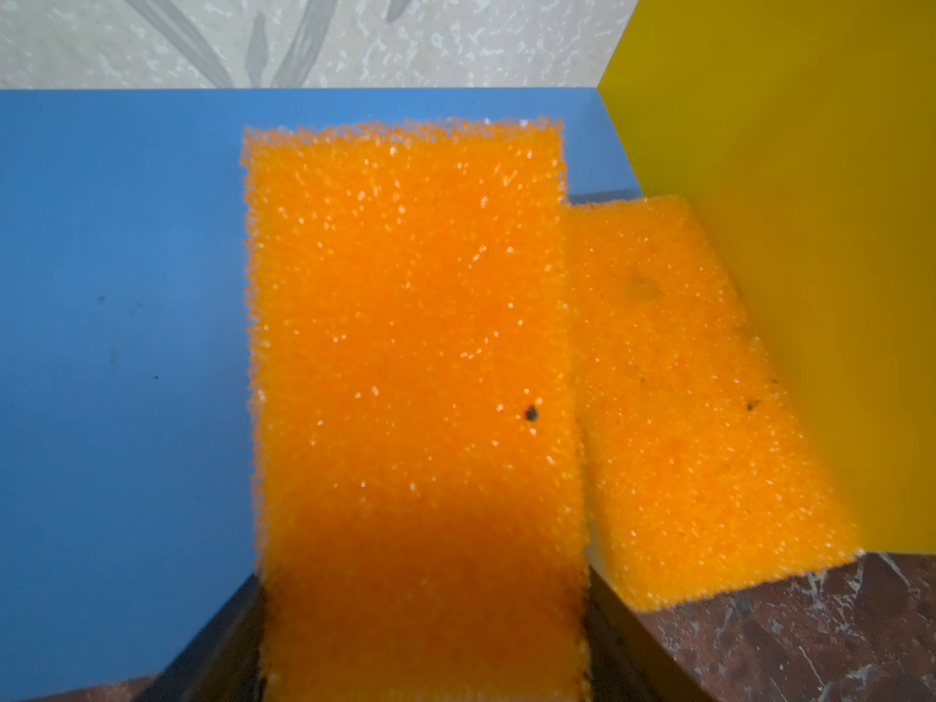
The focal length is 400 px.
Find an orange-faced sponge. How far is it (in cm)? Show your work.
Position in the image: (716, 508)
Endpoints: (642, 200), (736, 588)
Size in the image = √((736 − 642)² + (588 − 200)²) = 399 px
True size ≈ 11.5 cm
Distance = focal length × true size ÷ size in the image = 400 × 11.5 ÷ 399 = 11.5 cm
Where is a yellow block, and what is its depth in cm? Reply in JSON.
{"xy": [810, 118], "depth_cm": 10.7}
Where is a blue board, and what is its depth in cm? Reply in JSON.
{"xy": [58, 422], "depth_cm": 11.7}
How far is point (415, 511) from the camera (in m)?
0.078
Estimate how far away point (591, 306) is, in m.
0.124
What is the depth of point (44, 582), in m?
0.102
